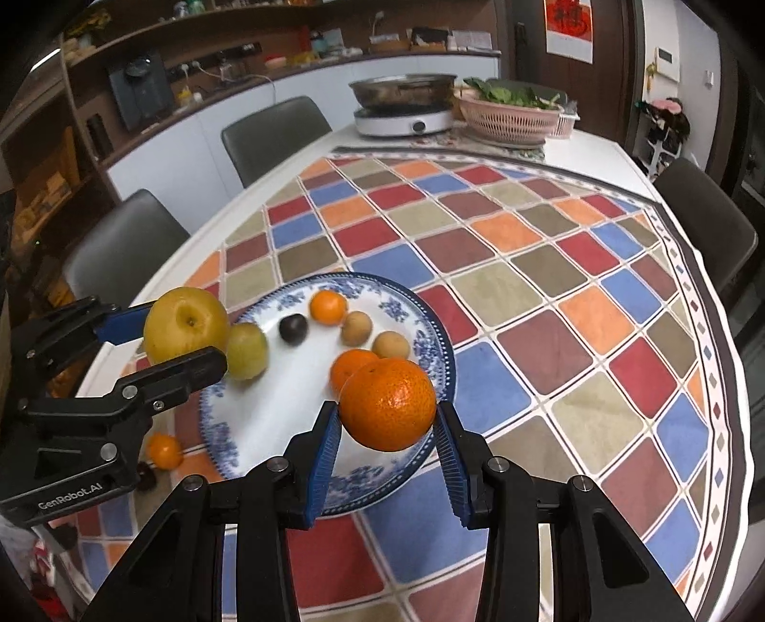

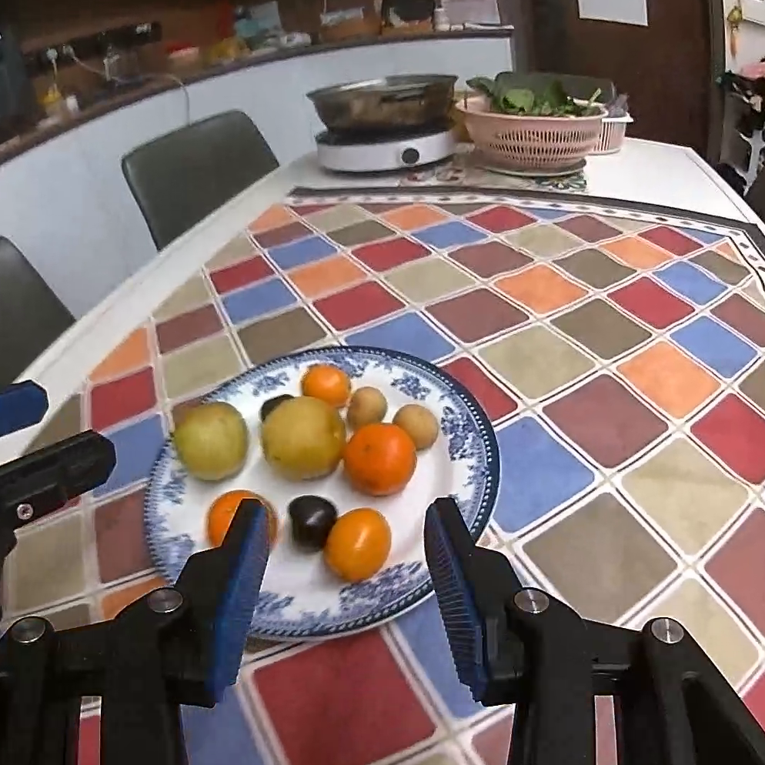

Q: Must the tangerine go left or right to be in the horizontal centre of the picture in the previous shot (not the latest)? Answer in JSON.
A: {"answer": "right"}
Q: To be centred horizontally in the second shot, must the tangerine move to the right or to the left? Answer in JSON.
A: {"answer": "right"}
